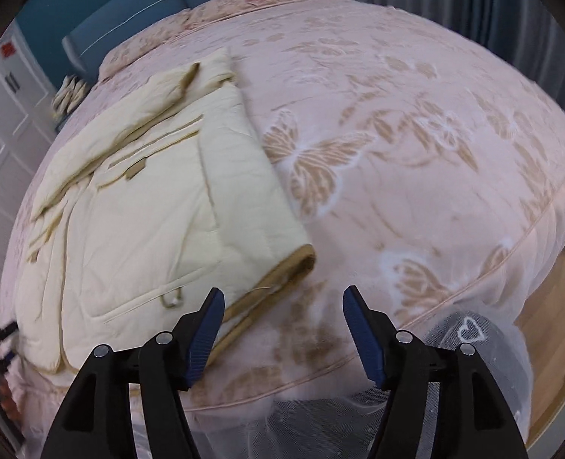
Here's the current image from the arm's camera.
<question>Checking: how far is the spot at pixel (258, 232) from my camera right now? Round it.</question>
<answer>approx. 0.13 metres</answer>
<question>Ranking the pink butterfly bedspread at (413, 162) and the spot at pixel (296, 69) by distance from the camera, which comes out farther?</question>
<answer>the spot at pixel (296, 69)</answer>
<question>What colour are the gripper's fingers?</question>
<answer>The gripper's fingers are black.</answer>
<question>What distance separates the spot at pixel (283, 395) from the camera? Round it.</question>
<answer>approx. 0.12 metres</answer>
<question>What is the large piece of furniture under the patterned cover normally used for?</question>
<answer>Sleeping on</answer>
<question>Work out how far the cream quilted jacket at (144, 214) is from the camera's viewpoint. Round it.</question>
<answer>approx. 0.17 metres</answer>
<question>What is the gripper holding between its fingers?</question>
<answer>Nothing</answer>
